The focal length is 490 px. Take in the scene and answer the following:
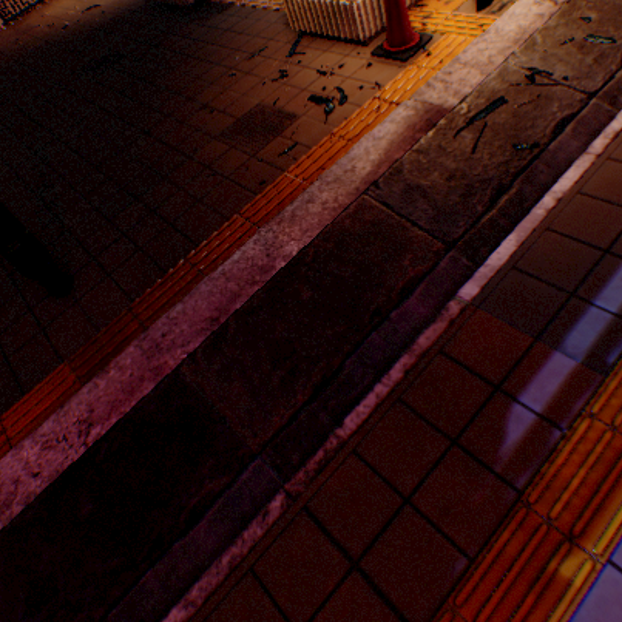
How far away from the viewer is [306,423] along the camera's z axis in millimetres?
2672

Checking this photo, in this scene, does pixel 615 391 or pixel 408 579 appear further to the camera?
pixel 615 391

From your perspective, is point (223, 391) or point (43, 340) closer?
point (223, 391)

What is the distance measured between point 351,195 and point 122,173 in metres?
2.34

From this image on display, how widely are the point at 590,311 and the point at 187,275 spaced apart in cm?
237

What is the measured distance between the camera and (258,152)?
12.9ft

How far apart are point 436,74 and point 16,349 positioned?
3.73 m

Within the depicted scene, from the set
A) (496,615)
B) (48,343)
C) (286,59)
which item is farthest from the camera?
(286,59)

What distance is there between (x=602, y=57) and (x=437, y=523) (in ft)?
11.2

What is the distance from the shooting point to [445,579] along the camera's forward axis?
219 cm

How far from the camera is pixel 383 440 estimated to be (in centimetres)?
255

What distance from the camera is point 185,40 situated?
574 cm

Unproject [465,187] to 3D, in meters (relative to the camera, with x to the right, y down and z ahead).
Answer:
(0.99, -0.81, 3.18)

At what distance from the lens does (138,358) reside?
2.95m

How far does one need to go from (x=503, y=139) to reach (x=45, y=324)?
344cm

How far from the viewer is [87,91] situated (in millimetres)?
5691

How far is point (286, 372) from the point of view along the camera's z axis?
278cm

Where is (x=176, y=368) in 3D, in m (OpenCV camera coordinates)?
(-0.78, 0.31, 2.85)

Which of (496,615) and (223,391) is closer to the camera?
(496,615)

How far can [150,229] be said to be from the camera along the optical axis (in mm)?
3738

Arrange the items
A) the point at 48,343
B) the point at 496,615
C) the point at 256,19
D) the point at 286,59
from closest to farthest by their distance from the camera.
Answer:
the point at 496,615, the point at 48,343, the point at 286,59, the point at 256,19

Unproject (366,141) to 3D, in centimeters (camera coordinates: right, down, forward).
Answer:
(40, -125, 351)

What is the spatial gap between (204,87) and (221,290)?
2.91 meters
